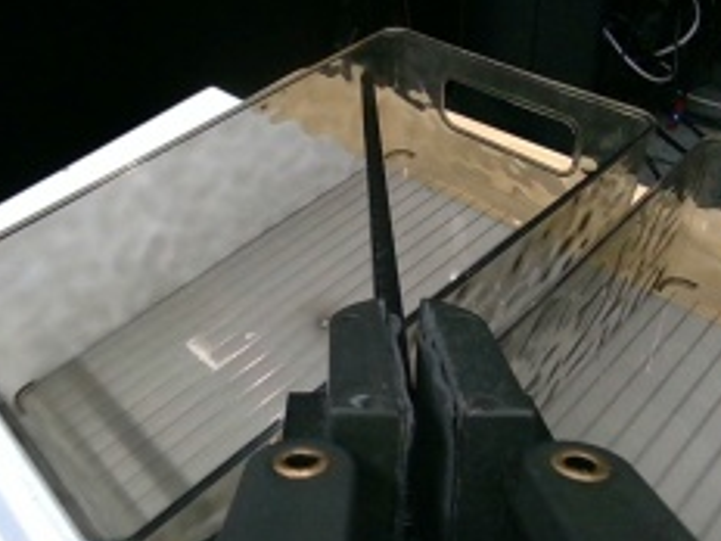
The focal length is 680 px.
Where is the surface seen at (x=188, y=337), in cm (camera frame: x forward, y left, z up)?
(31.5, 8.2, -3.2)

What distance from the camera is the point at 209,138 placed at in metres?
0.316

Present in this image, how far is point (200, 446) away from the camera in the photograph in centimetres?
27.1

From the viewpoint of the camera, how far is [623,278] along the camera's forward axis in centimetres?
27.1

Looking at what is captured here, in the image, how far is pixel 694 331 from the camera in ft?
0.960

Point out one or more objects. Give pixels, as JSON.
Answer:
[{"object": "thin black chopstick", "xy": [380, 197]}]

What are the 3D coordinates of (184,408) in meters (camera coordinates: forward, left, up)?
(0.285, 0.076, -0.060)

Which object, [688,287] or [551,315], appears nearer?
[551,315]

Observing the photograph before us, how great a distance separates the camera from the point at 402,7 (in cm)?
128.1

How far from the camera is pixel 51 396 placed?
29.6 centimetres

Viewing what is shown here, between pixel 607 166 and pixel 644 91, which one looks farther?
pixel 644 91

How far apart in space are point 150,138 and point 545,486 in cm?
42.8

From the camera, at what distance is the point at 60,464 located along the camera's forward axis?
0.849ft

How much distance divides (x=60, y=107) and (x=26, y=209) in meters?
0.508

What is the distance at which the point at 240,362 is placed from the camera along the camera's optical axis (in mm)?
301

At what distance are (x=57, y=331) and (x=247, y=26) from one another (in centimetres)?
84.6

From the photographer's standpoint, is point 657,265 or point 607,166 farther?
point 657,265

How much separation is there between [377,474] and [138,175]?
0.254 m
